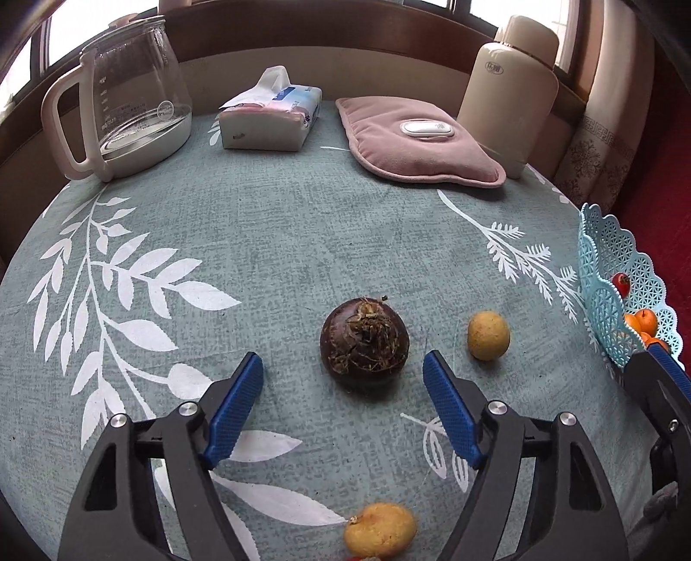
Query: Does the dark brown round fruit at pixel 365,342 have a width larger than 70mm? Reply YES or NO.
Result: NO
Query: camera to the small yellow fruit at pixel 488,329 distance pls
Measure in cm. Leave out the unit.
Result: 12.3
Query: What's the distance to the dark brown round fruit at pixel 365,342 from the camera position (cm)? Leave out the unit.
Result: 11.1
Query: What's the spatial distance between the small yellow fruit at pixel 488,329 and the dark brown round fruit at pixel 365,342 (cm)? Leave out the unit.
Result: 6.7
